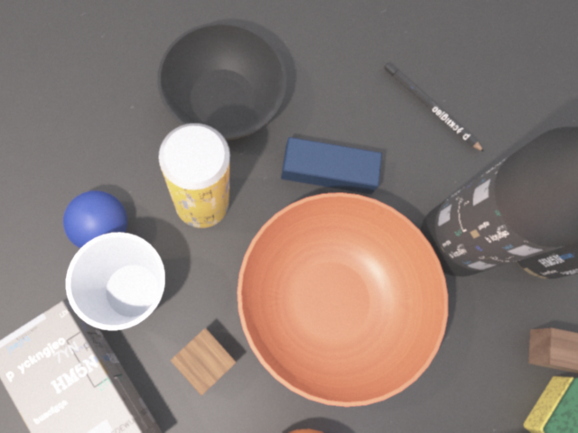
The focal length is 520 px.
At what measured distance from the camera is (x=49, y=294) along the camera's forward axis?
476 mm

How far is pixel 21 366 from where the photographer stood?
0.39m

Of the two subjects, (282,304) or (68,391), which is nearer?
(68,391)

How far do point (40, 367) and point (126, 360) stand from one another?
0.299 ft

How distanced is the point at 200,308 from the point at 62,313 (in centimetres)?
12.9

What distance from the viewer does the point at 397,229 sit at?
0.49 meters

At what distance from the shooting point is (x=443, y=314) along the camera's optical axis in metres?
0.46

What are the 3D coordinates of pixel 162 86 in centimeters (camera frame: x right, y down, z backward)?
(-12.2, -12.6, -49.7)

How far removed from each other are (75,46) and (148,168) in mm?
160

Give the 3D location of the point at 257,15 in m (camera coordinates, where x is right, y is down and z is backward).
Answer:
(-0.034, -0.222, -0.575)

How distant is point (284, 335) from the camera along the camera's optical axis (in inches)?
18.98

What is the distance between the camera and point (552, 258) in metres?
0.48

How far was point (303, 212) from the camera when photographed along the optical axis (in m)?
0.48

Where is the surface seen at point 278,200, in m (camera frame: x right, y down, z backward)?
(-0.011, -0.016, -0.525)

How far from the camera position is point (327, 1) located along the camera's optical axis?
590 millimetres

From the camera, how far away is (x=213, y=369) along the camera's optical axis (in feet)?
1.44

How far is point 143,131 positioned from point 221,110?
0.274 ft

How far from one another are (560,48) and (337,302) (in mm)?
388

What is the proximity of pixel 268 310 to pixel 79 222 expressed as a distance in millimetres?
186
